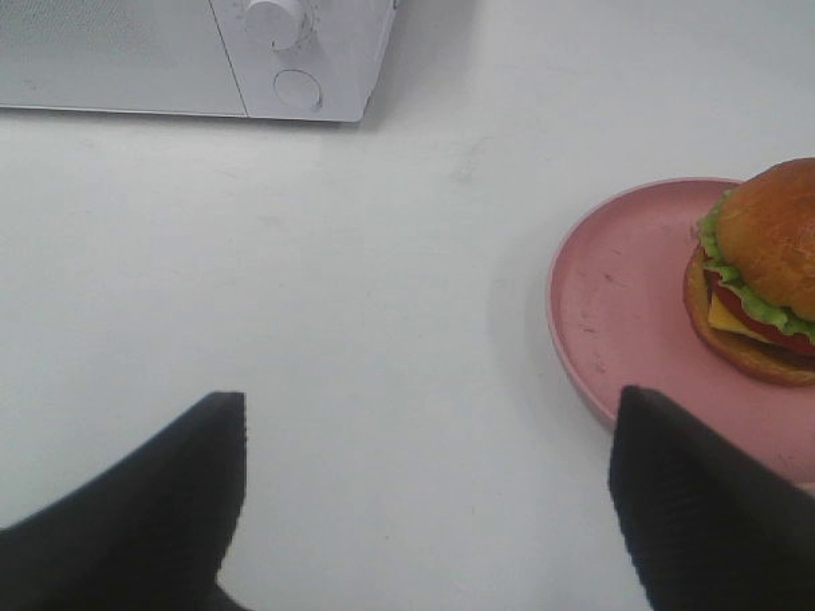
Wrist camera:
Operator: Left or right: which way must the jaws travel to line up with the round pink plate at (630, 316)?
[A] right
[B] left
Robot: [A] right
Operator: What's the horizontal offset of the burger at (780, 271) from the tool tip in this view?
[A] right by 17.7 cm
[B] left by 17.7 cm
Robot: [A] right by 17.7 cm
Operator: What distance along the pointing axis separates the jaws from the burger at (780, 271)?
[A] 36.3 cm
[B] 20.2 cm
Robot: [B] 20.2 cm
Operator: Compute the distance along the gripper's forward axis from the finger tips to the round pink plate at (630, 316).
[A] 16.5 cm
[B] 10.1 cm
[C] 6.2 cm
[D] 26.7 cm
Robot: [D] 26.7 cm
